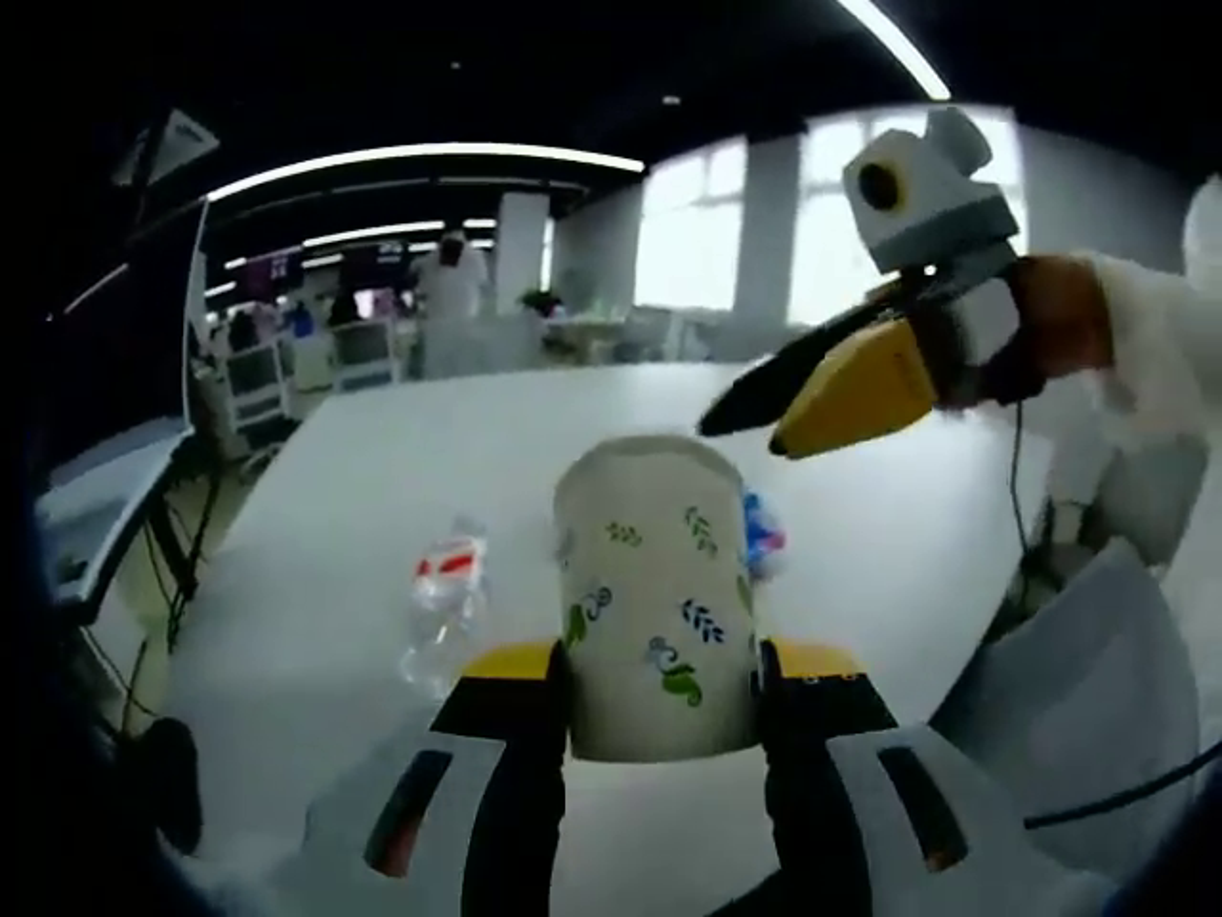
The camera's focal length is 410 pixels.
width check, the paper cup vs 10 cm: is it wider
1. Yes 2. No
2. No
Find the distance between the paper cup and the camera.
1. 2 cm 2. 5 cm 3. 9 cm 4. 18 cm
3. 9 cm
